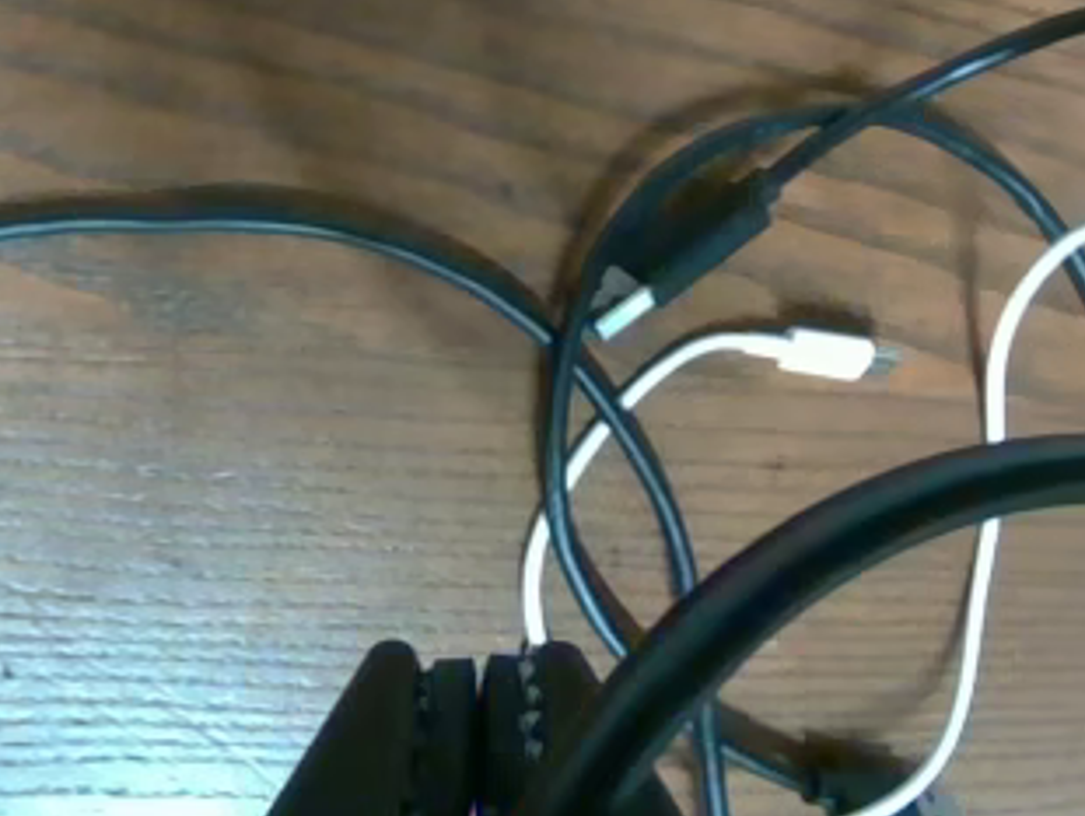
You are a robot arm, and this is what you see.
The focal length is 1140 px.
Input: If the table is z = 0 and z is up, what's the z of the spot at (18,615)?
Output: 0 mm
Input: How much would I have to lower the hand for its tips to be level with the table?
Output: 111 mm
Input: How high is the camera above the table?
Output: 202 mm
